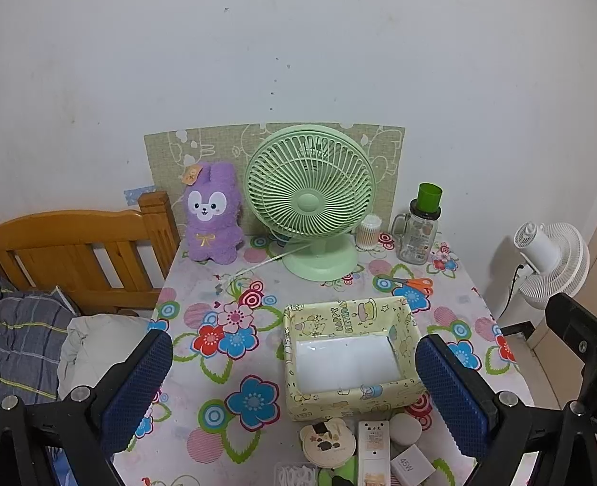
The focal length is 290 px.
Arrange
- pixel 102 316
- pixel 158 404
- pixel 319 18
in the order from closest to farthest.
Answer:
pixel 158 404 → pixel 319 18 → pixel 102 316

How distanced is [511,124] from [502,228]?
0.356 m

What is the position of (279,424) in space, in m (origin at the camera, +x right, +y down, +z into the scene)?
(-0.027, 0.266, 0.373)

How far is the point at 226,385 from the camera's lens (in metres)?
0.422

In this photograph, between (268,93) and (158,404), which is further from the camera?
(268,93)

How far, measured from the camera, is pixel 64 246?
67.9 cm

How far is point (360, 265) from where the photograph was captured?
25.83 inches

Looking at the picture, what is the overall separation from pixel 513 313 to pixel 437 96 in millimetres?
1180

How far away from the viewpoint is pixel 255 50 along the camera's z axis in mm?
491

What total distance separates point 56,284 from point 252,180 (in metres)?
0.865

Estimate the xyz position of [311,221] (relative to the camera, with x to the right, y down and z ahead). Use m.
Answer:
(0.022, -0.035, 0.486)

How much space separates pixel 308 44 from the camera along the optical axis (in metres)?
0.490

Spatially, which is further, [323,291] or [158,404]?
[323,291]

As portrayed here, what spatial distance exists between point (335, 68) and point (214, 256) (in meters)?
0.489

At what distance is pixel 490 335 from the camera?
0.480m

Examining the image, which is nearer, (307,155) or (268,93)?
(307,155)

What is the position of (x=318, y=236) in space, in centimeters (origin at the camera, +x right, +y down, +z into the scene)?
(3.6, -1.2, 53.4)

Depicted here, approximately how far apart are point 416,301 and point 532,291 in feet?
1.609

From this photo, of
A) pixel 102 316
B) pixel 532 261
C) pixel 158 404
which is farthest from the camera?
pixel 532 261

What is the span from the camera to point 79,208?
655mm

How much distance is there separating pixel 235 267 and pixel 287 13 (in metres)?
0.561

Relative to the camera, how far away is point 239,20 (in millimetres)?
446

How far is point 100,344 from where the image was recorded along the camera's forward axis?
51.8 cm
